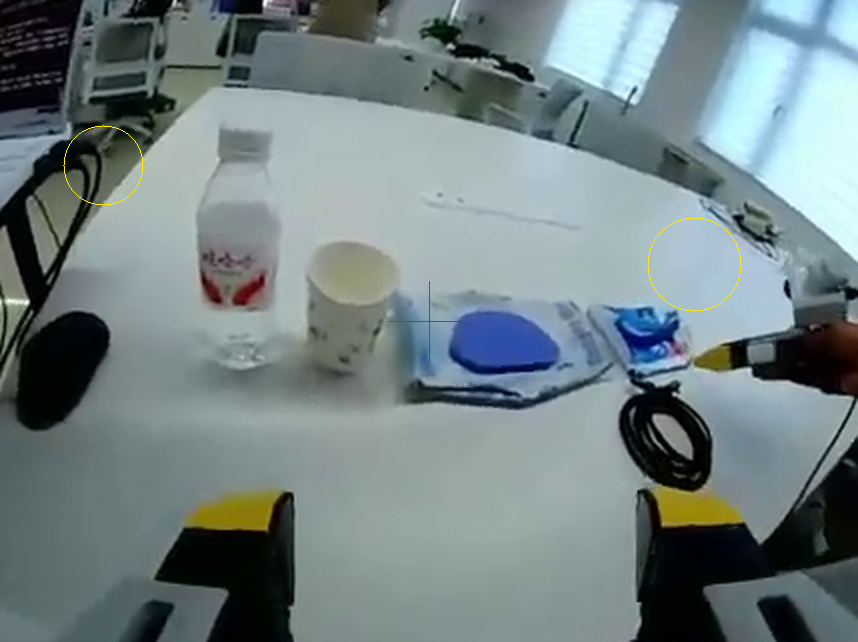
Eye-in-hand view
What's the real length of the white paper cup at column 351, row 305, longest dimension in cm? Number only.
9.5
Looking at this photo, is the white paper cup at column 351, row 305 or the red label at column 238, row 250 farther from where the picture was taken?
white paper cup
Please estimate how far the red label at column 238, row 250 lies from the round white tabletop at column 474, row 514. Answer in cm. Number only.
21.7
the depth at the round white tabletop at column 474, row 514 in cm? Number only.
25.1
